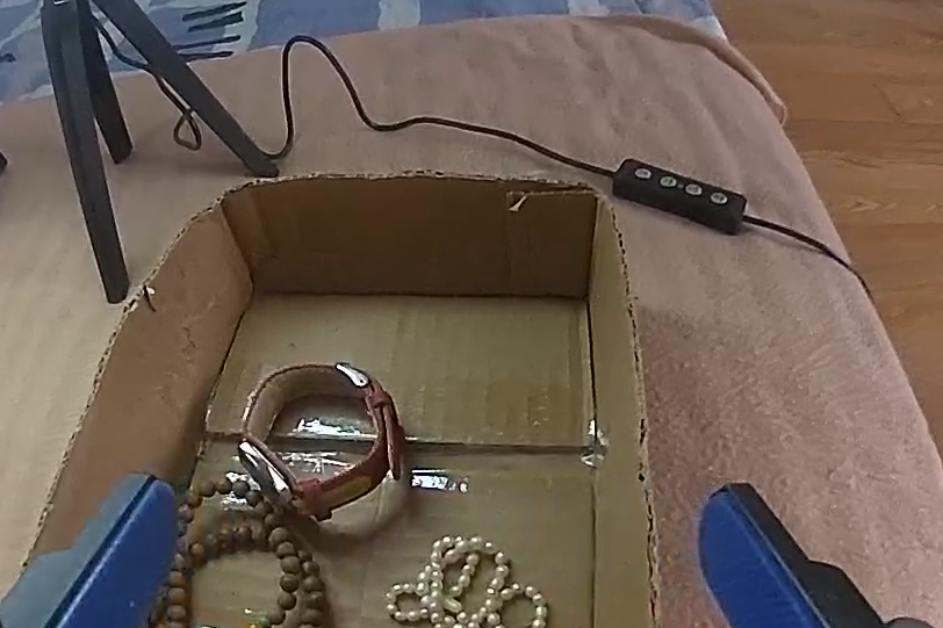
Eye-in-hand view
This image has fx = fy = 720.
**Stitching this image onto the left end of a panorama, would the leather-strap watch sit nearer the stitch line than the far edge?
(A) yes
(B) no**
(B)

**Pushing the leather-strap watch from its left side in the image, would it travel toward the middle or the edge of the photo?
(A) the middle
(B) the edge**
(A)

